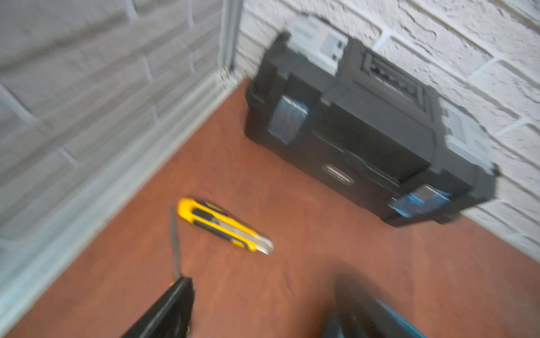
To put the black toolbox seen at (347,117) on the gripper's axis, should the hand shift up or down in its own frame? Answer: up
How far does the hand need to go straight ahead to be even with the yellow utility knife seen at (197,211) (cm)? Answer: roughly 17.4 centimeters
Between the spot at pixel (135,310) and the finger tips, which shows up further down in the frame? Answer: the spot at pixel (135,310)
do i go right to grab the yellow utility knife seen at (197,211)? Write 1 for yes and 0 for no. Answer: 0
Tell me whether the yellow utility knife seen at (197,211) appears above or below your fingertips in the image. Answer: above
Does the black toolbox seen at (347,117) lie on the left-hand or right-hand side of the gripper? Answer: right
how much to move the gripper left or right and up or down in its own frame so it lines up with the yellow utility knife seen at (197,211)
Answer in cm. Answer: 10.7 centimeters to the left, then 9.8 centimeters down
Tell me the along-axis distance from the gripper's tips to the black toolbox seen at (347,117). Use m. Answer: roughly 0.213 meters
